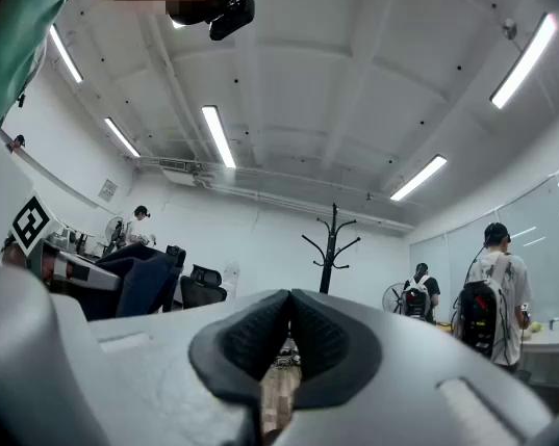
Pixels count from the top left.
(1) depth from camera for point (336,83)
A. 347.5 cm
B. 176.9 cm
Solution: B.
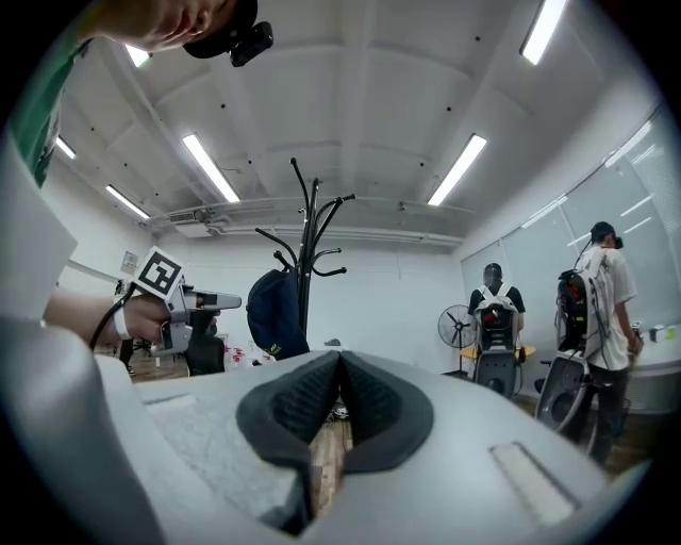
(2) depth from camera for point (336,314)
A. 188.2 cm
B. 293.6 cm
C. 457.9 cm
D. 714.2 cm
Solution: B.
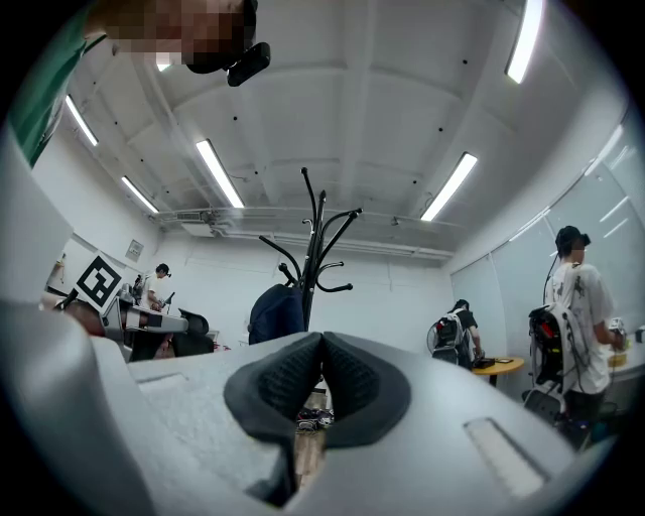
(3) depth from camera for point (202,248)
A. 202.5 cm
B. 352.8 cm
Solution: B.
